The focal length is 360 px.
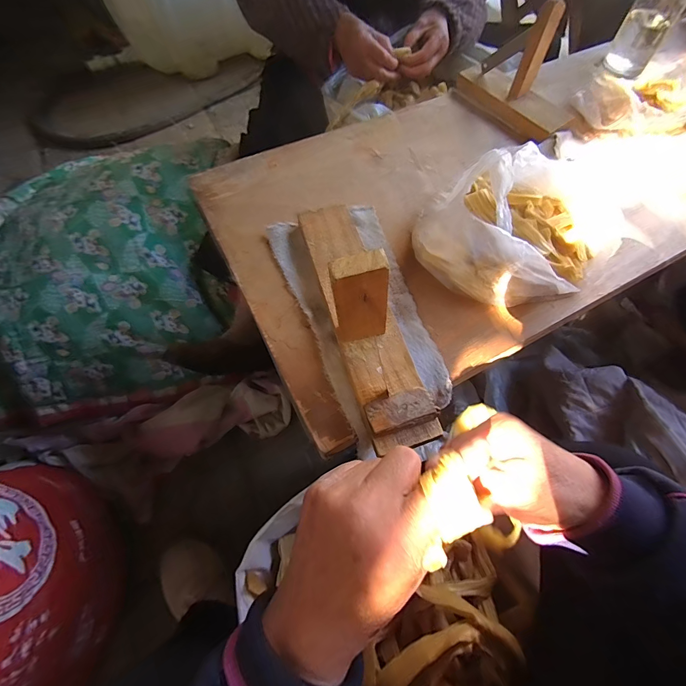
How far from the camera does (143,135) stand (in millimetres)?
1194

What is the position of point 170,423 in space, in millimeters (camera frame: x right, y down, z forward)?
(-319, 150, 717)

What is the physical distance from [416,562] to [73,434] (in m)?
0.790

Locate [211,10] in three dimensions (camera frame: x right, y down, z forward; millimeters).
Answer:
(-394, -1018, 1114)

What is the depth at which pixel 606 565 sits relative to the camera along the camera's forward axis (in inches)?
9.19

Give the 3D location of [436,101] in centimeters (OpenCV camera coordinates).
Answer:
(14.8, -37.8, 54.8)

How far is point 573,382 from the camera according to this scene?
2.103 feet

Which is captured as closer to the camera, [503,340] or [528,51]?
[503,340]

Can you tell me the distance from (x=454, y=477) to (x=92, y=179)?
88.3cm

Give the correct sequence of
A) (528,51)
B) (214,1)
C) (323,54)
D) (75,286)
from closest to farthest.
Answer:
(528,51) → (323,54) → (75,286) → (214,1)

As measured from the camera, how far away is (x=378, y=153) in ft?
1.617

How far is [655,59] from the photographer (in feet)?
1.903

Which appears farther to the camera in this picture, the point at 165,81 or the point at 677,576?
the point at 165,81

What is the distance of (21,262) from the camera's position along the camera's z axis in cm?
72.6

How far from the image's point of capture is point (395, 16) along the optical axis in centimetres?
64.9

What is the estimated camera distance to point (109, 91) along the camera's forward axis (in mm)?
1288

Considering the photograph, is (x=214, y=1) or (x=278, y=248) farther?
(x=214, y=1)

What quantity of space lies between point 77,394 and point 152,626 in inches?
16.84

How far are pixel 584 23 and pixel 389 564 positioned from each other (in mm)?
1445

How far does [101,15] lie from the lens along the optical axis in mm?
1410

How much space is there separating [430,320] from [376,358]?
0.083 m

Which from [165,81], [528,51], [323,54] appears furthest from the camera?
[165,81]

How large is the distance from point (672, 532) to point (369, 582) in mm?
195
